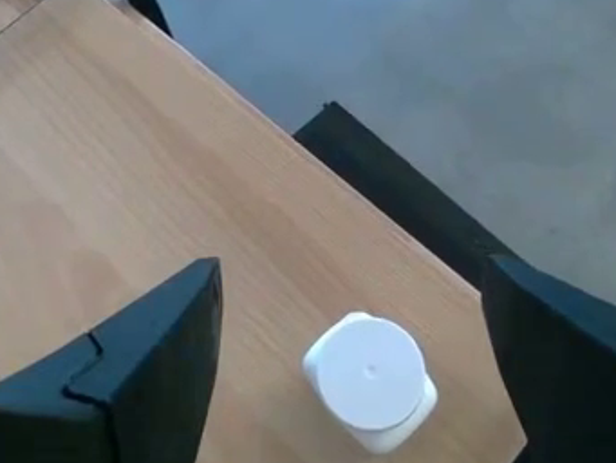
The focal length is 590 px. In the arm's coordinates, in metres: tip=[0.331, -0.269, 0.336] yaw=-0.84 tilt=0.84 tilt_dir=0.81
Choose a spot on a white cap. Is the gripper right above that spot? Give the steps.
White cap: pixel (369, 371)
Spot straight below the gripper: (364, 377)
Gap right in the picture ~ 0.002 m
Gap up in the picture ~ 0.002 m
Picture right, in the arm's axes = (cos(yaw), sin(yaw)) = (cos(-0.84), sin(-0.84)) = (0.667, -0.745)
Picture up, in the arm's axes = (-sin(yaw), cos(yaw)) = (0.745, 0.667)
Move = gap right * picture right + gap up * picture up = 0.002 * (0.667, -0.745) + 0.002 * (0.745, 0.667) = (0.003, 0.000) m
Target = tip + move = (0.331, -0.269) + (0.003, 0.000) = (0.334, -0.269) m
Length of the move = sqrt(0.003**2 + 0.000**2) = 0.003 m
Lined up (within 0.02 m)? 0.003 < 0.02, so yes
